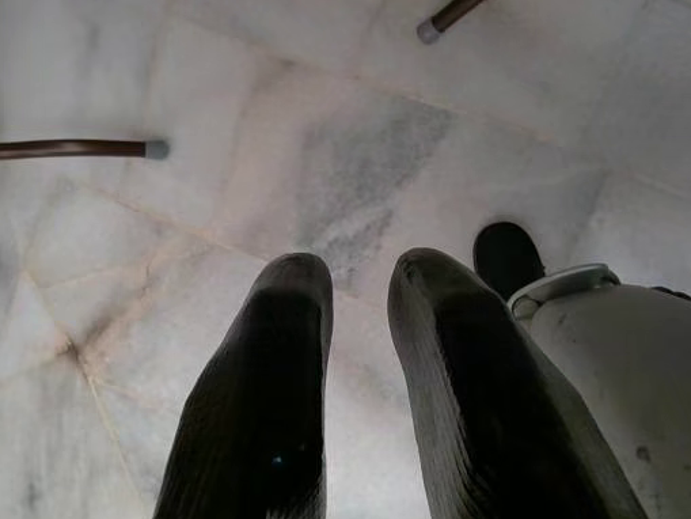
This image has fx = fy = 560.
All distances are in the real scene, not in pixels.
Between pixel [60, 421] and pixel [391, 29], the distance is 70 centimetres.
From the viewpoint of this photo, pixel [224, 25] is 72 centimetres away.
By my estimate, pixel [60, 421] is 78 centimetres from the camera.
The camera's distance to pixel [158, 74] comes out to 75 centimetres.
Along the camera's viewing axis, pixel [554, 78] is 64 centimetres out.
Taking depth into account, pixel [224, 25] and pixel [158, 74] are 12 centimetres apart.
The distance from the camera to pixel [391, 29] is 67 centimetres.
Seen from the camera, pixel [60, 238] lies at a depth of 78 centimetres.
